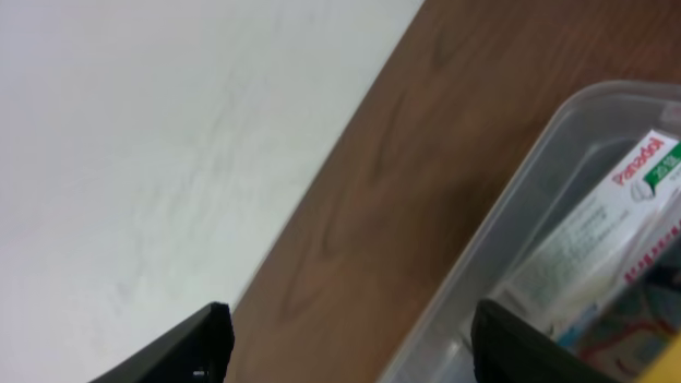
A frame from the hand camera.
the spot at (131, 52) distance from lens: 32.5 centimetres
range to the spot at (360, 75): 43.2 centimetres
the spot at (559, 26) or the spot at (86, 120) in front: the spot at (559, 26)
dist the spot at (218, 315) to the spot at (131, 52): 32.8 centimetres
